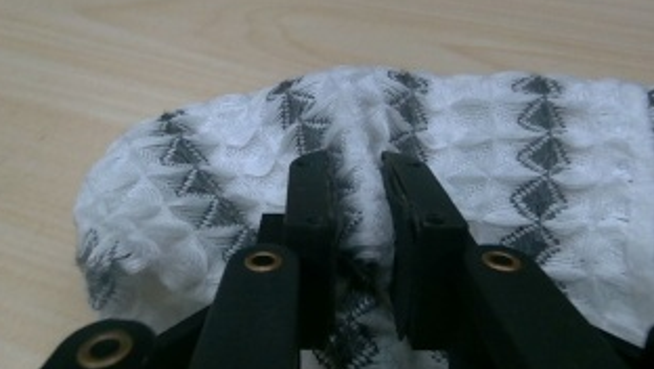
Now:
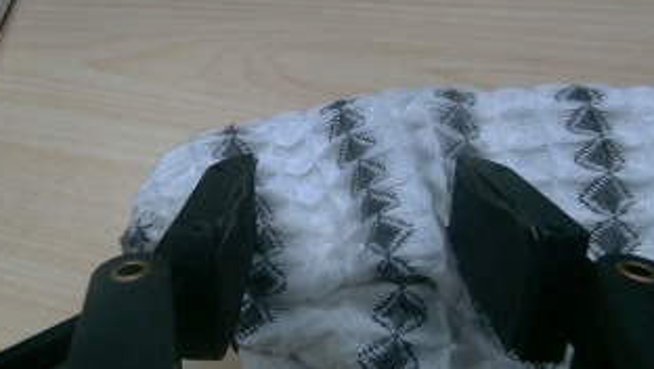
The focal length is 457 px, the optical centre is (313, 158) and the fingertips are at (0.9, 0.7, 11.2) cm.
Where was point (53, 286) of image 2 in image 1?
[26, 253]
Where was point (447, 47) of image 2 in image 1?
[468, 22]
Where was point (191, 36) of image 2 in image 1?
out of view
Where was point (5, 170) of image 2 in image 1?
out of view
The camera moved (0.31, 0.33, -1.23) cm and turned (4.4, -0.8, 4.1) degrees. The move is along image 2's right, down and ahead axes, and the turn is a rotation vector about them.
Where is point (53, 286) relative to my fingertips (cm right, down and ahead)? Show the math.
Same point in image 1: (26, 253)
Lens distortion: small
With the camera's turn undone = (26, 253) rotated by (-4.4, 0.8, -4.1) degrees = (38, 310)
Shift in y = 310 - 286 = 24 px
Pixels from centre = 310 - 158 = 152 px
Depth = (focal length · move down - pixels from centre · move ahead) / shift = (457 · 0.33 - 152 · (-1.23)) / 24 = (150.81 - (-186.96)) / 24 = 337.77 / 24 = 14.1 cm
Right of the camera = (x - centre x) · depth / focal length = (53 - 313) · 14.1 / 457 = -8.0 cm
Down from the camera = (y - centre y) · depth / focal length = (286 - 158) · 14.1 / 457 = 3.9 cm
Offset = (right, down, depth) - fingertips = (-8.0, 3.9, 14.1) - (0.9, 0.7, 11.2) = (-8.9, 3.2, 2.9) cm
Between the fingers? no
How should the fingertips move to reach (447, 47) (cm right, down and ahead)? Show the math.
Same point in image 1: (468, 22)
Lens distortion: small
With the camera's turn undone = (468, 22) rotated by (-4.4, 0.8, -4.1) degrees = (463, 48)
Shift in x = 463 - 447 = 16 px
Pixels from centre = 463 - 313 = 150 px
Depth = (focal length · move right - pixels from centre · move ahead) / shift = (457 · 0.31 - 150 · (-1.23)) / 16 = (141.67 - (-184.5)) / 16 = 326.17 / 16 = 20.4 cm
Right of the camera = (x - centre x) · depth / focal length = (447 - 313) · 20.4 / 457 = 6.0 cm
Down from the camera = (y - centre y) · depth / focal length = (47 - 158) · 20.4 / 457 = -5.0 cm
Offset = (right, down, depth) - fingertips = (6.0, -5.0, 20.4) - (0.9, 0.7, 11.2) = (5.1, -5.7, 9.2) cm
Between the fingers? no
